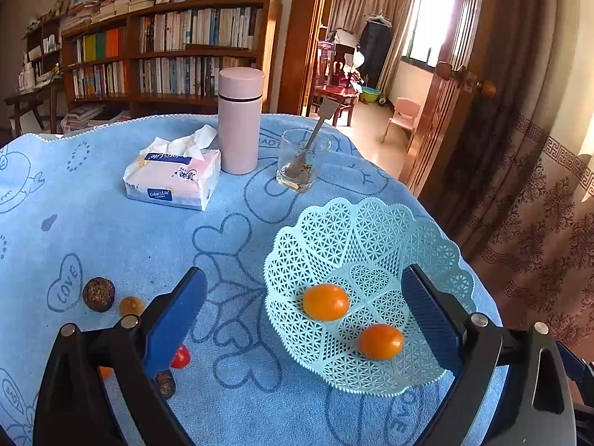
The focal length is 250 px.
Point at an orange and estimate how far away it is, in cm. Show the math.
Position in the image: (325, 301)
Endpoints: (302, 302), (349, 302)
Span in pixels = 349 - 302 = 47 px
Physical span: about 4.3 cm
Depth = focal length * physical span / span in pixels = 250 * 4.3 / 47 = 22.9 cm
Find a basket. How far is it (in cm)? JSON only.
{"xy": [359, 247], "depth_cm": 29.5}
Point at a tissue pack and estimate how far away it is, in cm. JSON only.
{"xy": [162, 179], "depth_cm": 28.7}
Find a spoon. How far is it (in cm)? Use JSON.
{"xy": [293, 170], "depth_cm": 36.5}
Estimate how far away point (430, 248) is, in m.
0.267
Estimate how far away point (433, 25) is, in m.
2.703
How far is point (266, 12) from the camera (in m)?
0.838
